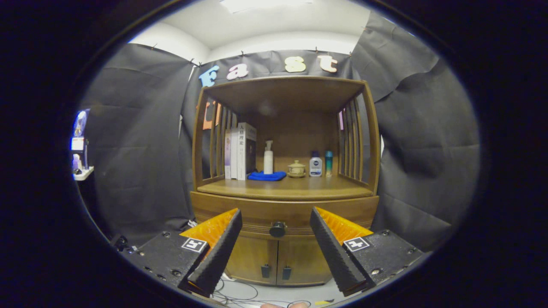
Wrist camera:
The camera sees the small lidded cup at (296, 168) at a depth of 23.5 inches.
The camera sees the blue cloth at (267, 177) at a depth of 21.2 inches.
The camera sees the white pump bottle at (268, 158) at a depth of 25.2 inches.
